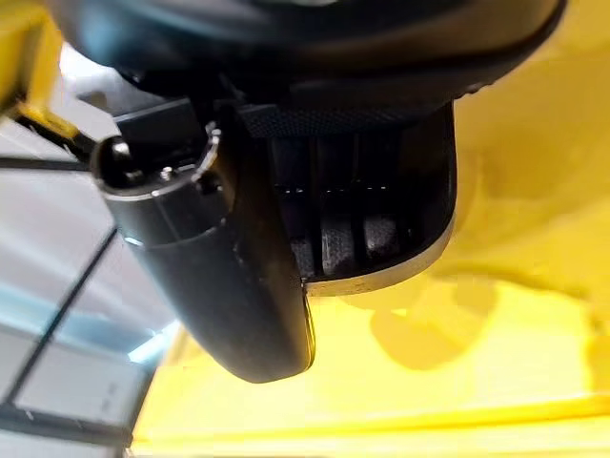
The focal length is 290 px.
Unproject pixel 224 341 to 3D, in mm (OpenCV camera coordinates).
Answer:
(-19, 25, 69)

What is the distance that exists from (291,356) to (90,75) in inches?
2.95

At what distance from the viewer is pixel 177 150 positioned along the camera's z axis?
54mm

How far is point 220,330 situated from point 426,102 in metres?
0.065

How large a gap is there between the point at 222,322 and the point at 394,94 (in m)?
0.058

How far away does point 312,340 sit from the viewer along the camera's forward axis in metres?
0.086

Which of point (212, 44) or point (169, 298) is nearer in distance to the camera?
point (212, 44)

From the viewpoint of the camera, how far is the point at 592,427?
11.4 centimetres

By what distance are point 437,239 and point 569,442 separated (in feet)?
0.365

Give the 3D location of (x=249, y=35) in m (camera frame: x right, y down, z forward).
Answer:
(-0.008, -0.029, 0.040)

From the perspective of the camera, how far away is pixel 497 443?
0.443 ft

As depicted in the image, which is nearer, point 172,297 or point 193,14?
point 193,14

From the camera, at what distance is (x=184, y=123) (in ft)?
0.169

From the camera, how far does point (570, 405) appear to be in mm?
122

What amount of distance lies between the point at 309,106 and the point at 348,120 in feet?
0.041

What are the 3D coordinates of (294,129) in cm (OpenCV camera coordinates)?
(-0.2, -2.5, 6.4)

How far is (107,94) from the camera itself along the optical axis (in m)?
0.050

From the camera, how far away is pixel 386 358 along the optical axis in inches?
7.84

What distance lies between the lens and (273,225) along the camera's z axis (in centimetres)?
6.3

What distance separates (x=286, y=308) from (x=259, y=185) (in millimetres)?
30
